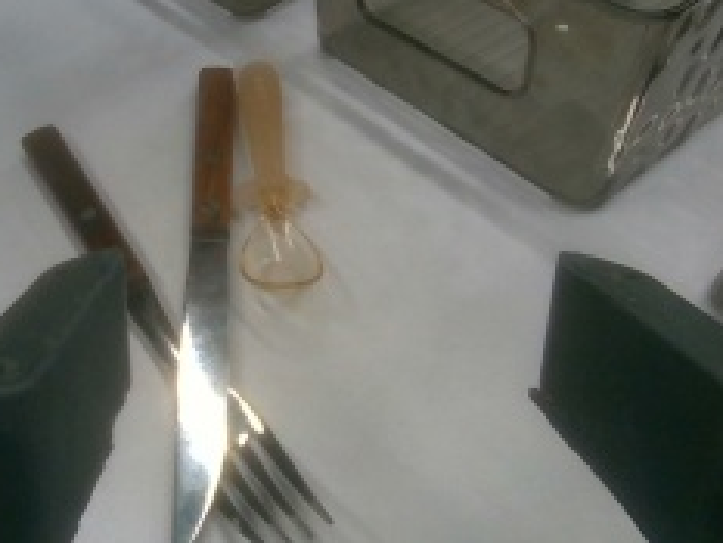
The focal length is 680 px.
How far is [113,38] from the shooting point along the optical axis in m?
0.32

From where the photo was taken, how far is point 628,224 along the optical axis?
0.801 ft

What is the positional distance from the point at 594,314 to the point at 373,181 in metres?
0.17

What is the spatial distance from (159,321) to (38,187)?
92 millimetres

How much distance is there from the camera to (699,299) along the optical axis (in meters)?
0.23

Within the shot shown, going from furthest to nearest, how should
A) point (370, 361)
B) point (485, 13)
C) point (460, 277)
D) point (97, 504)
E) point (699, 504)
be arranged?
point (485, 13)
point (460, 277)
point (370, 361)
point (97, 504)
point (699, 504)

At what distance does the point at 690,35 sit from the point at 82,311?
0.643 feet

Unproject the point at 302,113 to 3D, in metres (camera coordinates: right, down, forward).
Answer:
(-0.025, -0.067, 0.283)

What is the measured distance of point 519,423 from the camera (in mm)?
196

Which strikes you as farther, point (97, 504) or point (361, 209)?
point (361, 209)

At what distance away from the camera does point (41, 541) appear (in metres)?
0.07

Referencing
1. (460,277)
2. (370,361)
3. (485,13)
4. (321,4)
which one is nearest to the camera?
(370,361)

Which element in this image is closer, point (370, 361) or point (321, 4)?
point (370, 361)

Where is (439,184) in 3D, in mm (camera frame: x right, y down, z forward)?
(28, -33, 256)

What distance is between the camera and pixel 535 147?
242mm

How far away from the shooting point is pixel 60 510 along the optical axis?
7.0 cm

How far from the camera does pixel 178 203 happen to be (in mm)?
249

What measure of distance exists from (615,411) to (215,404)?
129 mm

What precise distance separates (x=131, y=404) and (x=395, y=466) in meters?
0.08

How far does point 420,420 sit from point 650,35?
123mm

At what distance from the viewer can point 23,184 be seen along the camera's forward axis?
25.5cm

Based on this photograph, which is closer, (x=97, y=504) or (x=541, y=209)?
(x=97, y=504)

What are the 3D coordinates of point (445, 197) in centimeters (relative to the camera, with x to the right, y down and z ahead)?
(3.0, -2.7, 25.3)
